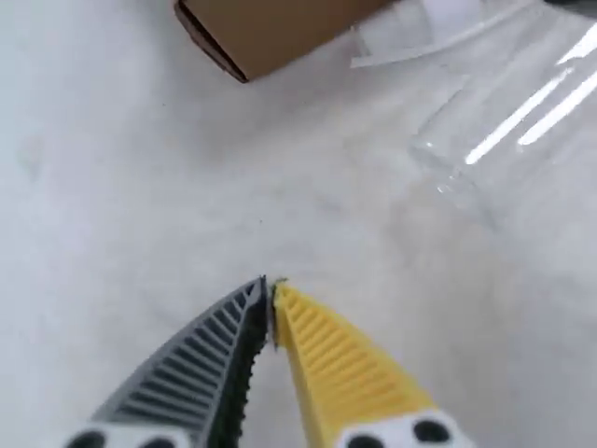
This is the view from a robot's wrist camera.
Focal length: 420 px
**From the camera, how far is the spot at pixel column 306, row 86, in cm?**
18.0 cm

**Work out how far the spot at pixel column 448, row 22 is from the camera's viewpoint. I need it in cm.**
16.5 cm

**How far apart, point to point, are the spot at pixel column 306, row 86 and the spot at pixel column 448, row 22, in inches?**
2.4 in

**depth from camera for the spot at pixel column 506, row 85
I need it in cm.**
15.4 cm

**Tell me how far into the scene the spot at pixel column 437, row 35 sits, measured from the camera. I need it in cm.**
16.6 cm

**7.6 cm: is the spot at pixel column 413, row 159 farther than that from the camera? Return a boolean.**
true

